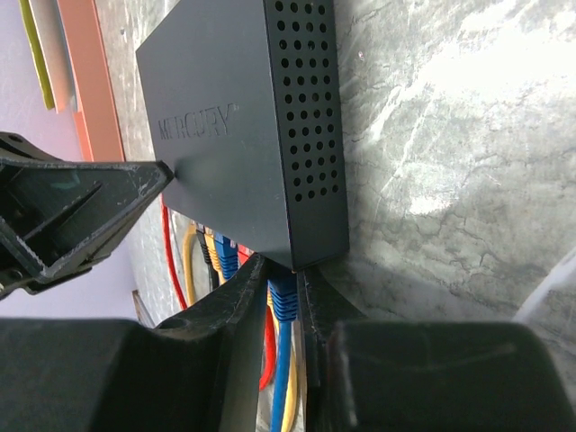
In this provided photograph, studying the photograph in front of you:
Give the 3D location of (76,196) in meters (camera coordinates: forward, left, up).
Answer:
(0.196, 0.122, 0.010)

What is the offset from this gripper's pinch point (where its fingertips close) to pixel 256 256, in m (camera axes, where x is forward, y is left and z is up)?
(-0.016, 0.009, 0.003)

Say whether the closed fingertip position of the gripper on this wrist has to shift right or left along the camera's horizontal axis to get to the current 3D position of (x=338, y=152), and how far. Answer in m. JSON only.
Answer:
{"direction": "right", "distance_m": 0.020}

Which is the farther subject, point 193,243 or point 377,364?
point 193,243

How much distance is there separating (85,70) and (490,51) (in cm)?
48.8

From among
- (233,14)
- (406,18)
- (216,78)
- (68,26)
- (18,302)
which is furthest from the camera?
(18,302)

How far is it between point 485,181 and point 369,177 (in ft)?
0.122

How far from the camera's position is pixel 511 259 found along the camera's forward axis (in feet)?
0.265

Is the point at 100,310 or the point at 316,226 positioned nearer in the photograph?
the point at 316,226

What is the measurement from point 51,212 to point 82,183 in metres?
0.025

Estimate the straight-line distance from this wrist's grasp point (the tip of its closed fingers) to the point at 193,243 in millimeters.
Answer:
166

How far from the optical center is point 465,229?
3.50 inches

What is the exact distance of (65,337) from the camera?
0.033 m

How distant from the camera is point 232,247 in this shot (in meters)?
0.191

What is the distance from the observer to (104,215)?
0.197 metres

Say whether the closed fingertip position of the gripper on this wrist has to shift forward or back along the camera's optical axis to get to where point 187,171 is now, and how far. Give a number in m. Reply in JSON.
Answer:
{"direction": "forward", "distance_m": 0.034}

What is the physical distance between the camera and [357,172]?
116 millimetres

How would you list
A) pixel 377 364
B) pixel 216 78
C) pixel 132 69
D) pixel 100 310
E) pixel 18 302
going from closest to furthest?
pixel 377 364 < pixel 216 78 < pixel 132 69 < pixel 18 302 < pixel 100 310

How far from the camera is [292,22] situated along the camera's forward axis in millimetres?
100

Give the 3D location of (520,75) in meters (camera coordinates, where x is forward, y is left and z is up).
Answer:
(0.071, -0.046, 0.028)

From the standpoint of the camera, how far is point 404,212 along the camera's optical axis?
104 mm

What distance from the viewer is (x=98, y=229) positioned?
196 millimetres

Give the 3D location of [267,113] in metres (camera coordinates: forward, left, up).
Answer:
(0.107, 0.008, 0.030)

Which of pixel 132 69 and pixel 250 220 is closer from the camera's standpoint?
pixel 250 220

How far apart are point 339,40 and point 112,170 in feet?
0.480

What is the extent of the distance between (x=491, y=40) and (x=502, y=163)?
0.026 meters

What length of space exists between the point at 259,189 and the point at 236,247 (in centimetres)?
7.7
